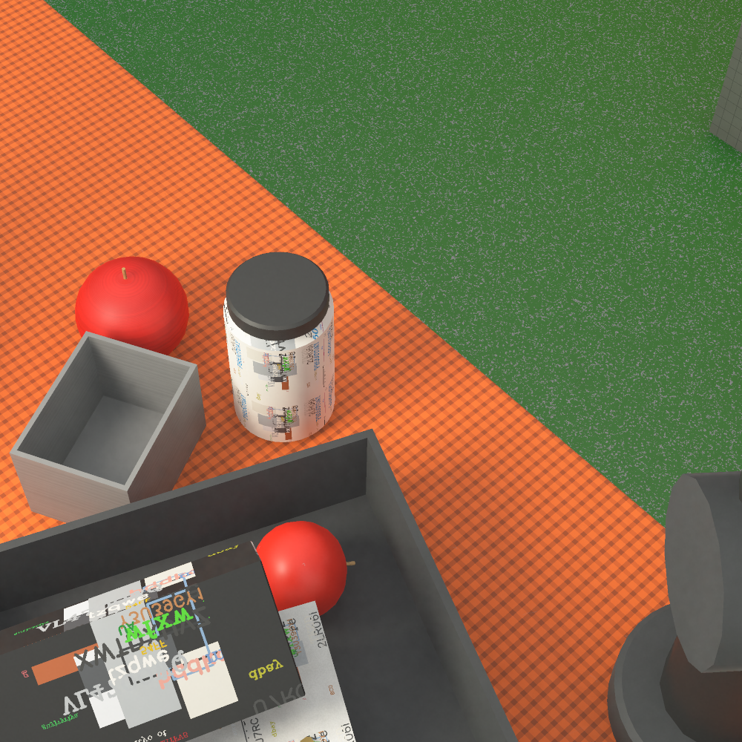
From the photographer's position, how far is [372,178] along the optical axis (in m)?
2.326

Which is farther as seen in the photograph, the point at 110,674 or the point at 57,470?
the point at 57,470

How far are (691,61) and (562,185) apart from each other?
44.6 centimetres

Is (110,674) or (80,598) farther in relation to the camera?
(80,598)

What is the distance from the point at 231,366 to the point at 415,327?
174mm

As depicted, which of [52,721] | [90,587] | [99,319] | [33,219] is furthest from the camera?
[33,219]

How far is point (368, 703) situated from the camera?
0.824 m

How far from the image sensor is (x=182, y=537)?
2.855 ft

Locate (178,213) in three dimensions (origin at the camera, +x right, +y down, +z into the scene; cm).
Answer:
(-16.1, -13.2, 108.3)

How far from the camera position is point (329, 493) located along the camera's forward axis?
0.898 meters

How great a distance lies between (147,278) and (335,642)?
297 millimetres

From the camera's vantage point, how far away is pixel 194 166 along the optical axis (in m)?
1.117

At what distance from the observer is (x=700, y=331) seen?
6.973 feet

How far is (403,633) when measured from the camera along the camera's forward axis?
0.853 m

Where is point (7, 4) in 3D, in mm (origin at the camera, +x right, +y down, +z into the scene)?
(-350, -353, 1245)

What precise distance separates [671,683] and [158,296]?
1.453 ft

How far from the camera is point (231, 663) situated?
2.380 ft
